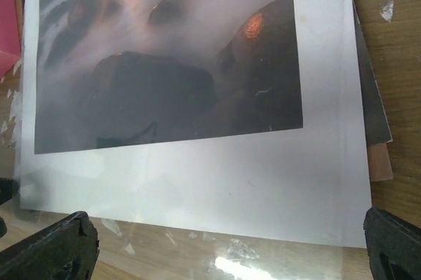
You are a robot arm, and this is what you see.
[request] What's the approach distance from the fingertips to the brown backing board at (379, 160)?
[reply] 27 mm
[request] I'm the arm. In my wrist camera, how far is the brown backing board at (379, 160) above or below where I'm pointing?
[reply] 9 mm up
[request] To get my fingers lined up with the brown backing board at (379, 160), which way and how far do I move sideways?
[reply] 61 mm right
